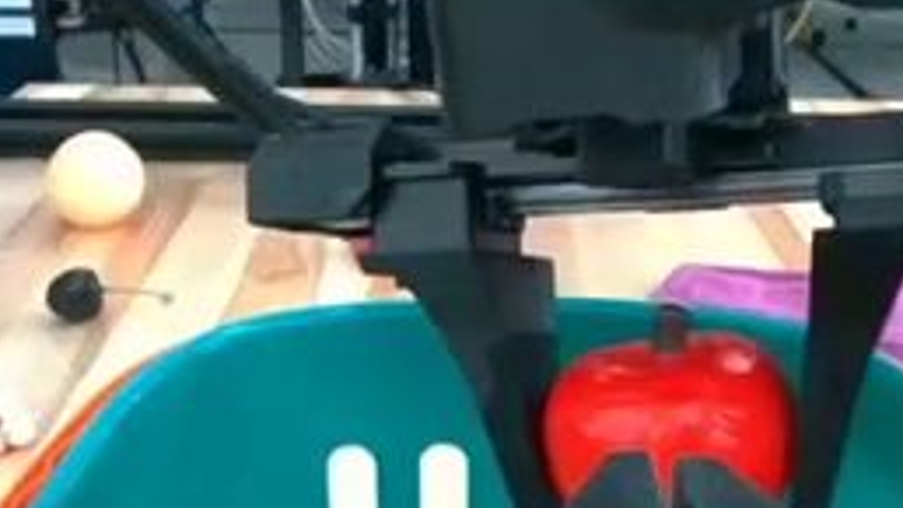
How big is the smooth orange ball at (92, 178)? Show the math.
Real size ≈ 5.0 cm
Edges: (47, 178), (145, 178)
Size in the image = 145 - 47 = 98 px
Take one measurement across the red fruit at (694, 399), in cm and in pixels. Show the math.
Real size ≈ 5.1 cm
Edges: (550, 402), (788, 398)
Size in the image = √((788 - 550)² + (402 - 398)²) = 238 px
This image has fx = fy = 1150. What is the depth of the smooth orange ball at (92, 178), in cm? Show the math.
Distance from the camera = focal length · real size / size in the image = 1150 · 5.0 / 98 = 58.7 cm
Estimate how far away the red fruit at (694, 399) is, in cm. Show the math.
Distance from the camera = focal length · real size / size in the image = 1150 · 5.1 / 238 = 24.6 cm
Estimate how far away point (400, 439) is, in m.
0.325
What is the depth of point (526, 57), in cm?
19.3
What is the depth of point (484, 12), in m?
0.191
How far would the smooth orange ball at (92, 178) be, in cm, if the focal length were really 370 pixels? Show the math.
Distance from the camera = focal length · real size / size in the image = 370 · 5.0 / 98 = 18.9 cm
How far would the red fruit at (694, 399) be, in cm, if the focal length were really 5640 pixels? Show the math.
Distance from the camera = focal length · real size / size in the image = 5640 · 5.1 / 238 = 120.9 cm
